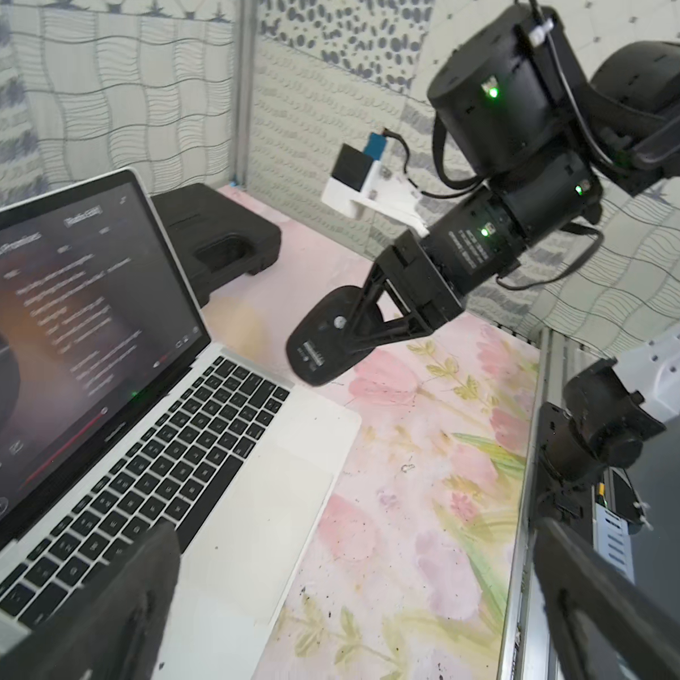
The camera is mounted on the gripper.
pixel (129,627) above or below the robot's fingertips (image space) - Below
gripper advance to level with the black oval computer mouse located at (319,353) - 21.8 centimetres
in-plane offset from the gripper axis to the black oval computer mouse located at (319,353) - Left: 3.0 centimetres, then down: 7.3 centimetres
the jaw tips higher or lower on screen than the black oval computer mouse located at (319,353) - Lower
